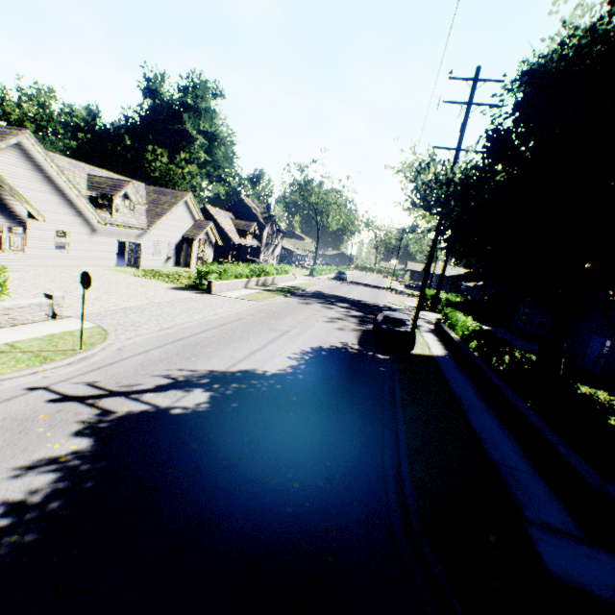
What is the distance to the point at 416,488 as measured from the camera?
5.84 m

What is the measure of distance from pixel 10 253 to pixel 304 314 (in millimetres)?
16944

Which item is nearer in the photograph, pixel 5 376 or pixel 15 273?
pixel 5 376

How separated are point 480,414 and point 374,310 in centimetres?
1805

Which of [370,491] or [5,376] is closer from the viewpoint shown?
[370,491]

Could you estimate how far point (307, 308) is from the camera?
891 inches

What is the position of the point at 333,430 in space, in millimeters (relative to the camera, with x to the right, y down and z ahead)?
(641, 2994, 7457)

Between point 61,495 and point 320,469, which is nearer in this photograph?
point 61,495

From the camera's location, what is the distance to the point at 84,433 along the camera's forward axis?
5773mm

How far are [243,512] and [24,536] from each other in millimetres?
2713

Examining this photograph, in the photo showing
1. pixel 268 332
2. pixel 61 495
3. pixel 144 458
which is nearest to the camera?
pixel 61 495

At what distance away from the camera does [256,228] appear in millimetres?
48844

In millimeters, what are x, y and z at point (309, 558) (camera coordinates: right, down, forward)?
(33, 3441, 4211)

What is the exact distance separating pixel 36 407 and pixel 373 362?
1081 centimetres

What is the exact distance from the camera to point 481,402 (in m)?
10.7

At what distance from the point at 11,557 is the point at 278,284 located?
29.5 metres

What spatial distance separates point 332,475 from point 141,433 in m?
3.84

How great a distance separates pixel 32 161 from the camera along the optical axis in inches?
712

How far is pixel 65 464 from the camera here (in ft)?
16.4

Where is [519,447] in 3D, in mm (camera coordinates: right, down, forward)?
(5588, 3687, 8109)

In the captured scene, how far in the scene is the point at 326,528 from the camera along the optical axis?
4734mm

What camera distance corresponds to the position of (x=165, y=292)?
63.2ft

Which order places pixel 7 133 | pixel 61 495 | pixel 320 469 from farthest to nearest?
pixel 7 133
pixel 320 469
pixel 61 495
